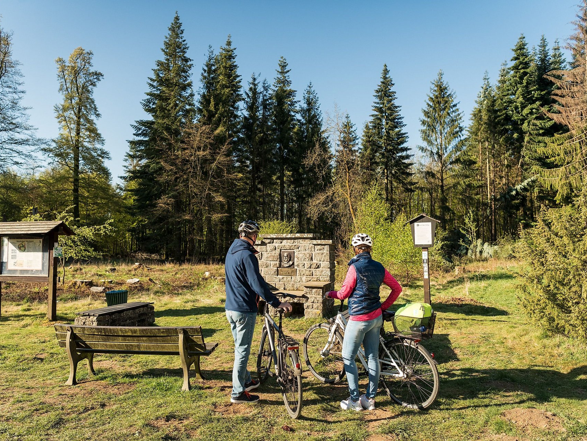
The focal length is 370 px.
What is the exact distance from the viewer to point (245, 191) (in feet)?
98.2

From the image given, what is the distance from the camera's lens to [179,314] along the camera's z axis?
1017 centimetres

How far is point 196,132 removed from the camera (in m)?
25.7

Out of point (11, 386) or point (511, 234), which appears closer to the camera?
point (11, 386)

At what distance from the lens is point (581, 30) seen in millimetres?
19142

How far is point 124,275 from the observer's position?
1613 centimetres

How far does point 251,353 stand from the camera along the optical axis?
6314 mm

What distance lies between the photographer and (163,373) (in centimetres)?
533

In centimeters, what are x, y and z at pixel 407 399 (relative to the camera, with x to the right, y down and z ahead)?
(134, 210, 437)

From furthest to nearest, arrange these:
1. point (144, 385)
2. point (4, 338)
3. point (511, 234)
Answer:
point (511, 234) > point (4, 338) > point (144, 385)

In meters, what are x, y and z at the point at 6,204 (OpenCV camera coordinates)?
(-20.88, -1.16, 26.11)

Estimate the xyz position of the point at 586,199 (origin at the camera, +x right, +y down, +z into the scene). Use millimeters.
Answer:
(5397, -389, 6944)

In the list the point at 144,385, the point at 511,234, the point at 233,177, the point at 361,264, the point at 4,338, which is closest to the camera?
the point at 361,264

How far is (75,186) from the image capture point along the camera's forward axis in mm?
27228

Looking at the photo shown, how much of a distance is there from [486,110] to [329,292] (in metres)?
33.6

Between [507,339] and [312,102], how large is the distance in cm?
3035

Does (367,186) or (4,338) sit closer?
(4,338)

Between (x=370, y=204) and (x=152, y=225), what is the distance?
17.1 m

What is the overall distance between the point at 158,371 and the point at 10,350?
11.4ft

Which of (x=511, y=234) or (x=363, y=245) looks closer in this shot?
(x=363, y=245)

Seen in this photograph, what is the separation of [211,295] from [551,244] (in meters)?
9.78

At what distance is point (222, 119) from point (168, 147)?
4.63 m

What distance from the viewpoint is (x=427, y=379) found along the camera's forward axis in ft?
13.6
